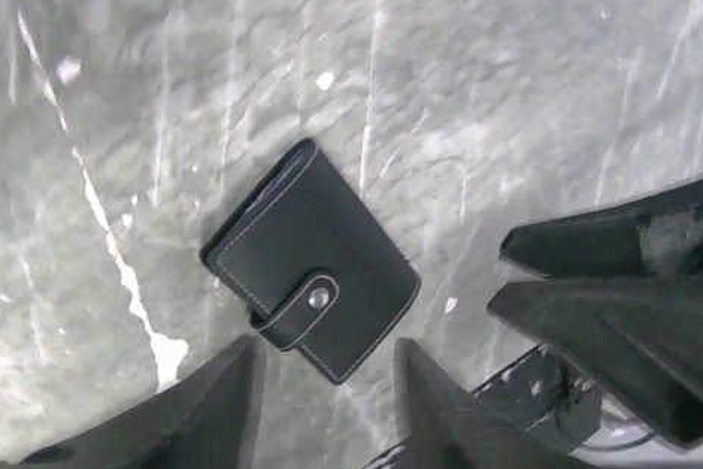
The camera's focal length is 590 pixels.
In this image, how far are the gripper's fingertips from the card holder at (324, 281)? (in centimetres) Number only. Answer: 13.0
